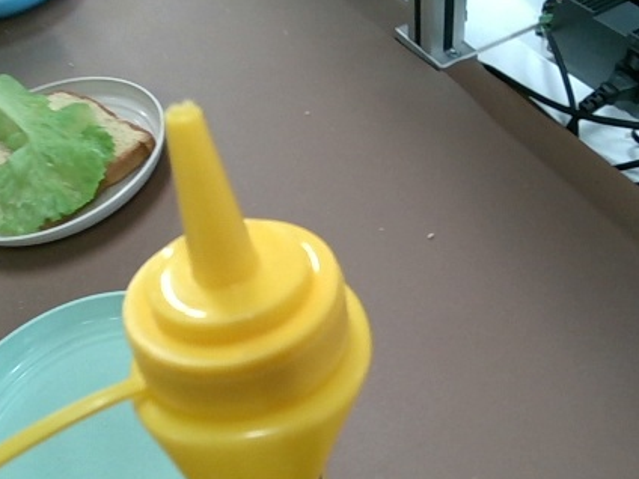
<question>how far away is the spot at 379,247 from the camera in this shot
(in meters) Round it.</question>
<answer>0.41 meters, roughly.</answer>
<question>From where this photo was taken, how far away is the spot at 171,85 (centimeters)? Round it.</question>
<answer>The spot at 171,85 sits about 57 centimeters away.</answer>
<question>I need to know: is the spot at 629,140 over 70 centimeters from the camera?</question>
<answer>no</answer>
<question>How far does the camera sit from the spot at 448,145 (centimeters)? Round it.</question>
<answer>47 centimeters from the camera.</answer>
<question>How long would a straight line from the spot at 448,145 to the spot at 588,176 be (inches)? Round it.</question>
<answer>I get 4 inches.</answer>
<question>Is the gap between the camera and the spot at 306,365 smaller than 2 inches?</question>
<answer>no</answer>
